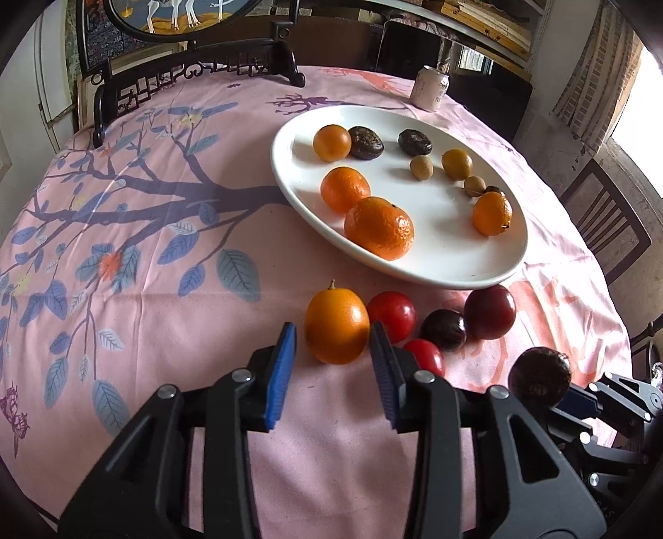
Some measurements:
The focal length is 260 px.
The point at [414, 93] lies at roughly 406mm from the camera.
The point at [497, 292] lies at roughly 144mm from the camera.
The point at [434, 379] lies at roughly 71mm from the camera.
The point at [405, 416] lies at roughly 65mm from the camera.
